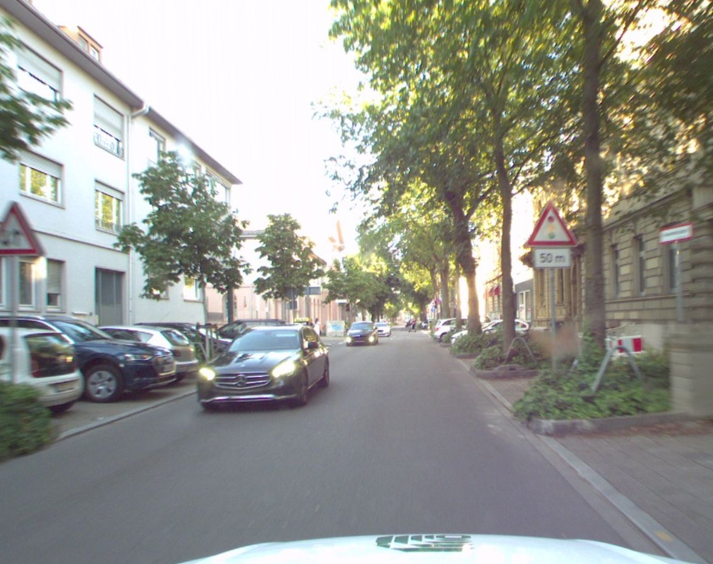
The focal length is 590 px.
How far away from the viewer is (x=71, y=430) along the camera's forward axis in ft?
29.8

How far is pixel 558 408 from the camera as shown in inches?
302

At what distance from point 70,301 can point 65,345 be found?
1187cm

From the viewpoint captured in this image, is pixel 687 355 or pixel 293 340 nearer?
pixel 687 355

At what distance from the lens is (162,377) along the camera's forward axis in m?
12.5

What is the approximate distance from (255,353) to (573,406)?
5837 mm

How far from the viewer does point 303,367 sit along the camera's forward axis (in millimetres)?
10706

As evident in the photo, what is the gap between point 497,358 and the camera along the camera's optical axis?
15539mm

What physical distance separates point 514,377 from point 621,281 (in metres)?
10.0

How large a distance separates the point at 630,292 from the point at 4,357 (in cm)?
1912

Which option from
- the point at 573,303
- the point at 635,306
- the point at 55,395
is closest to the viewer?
the point at 55,395

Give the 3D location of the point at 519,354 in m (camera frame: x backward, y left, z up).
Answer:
(-15.42, -4.46, -1.95)

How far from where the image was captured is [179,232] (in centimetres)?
1770

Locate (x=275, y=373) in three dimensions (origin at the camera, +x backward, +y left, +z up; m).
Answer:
(-10.31, 1.34, -1.59)

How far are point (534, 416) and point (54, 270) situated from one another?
18.1 meters

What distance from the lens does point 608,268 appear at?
75.8 feet

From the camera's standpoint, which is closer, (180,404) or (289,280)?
(180,404)

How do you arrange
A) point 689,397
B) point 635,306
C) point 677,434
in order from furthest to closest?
1. point 635,306
2. point 689,397
3. point 677,434

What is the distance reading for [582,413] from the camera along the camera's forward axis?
7.30 m

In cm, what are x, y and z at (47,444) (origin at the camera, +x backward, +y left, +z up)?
(-805, 396, -212)

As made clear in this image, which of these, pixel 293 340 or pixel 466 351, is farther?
pixel 466 351

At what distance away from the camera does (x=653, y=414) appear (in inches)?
282

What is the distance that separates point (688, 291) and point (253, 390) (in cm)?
1290
